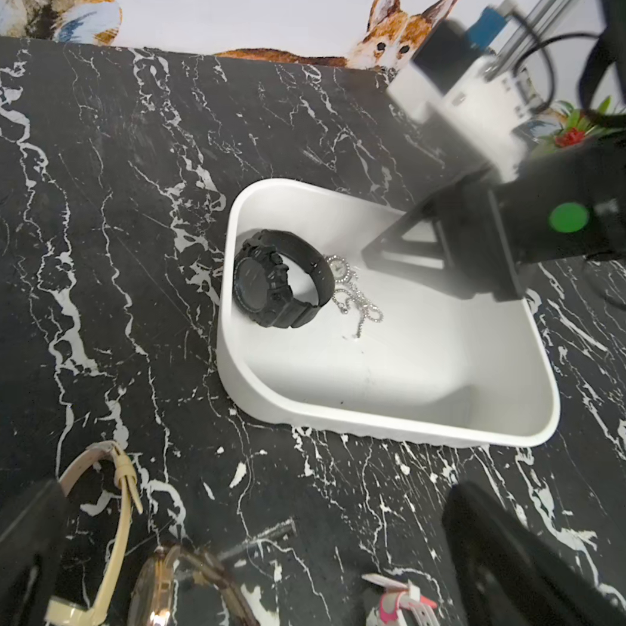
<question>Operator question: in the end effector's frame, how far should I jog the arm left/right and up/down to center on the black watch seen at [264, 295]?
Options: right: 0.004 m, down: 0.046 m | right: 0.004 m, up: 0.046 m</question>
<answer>right: 0.004 m, down: 0.046 m</answer>
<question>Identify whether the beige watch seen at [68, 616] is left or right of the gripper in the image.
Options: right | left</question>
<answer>left</answer>
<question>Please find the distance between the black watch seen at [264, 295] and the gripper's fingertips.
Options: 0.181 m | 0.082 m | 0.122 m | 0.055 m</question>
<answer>0.181 m</answer>
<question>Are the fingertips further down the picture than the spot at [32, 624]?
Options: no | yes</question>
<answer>no</answer>
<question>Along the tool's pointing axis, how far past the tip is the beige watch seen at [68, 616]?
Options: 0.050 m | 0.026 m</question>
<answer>0.026 m</answer>
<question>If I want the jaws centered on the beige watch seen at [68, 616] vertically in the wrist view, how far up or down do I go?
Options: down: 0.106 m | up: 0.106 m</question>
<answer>down: 0.106 m</answer>
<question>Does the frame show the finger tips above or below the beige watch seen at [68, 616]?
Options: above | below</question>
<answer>above</answer>
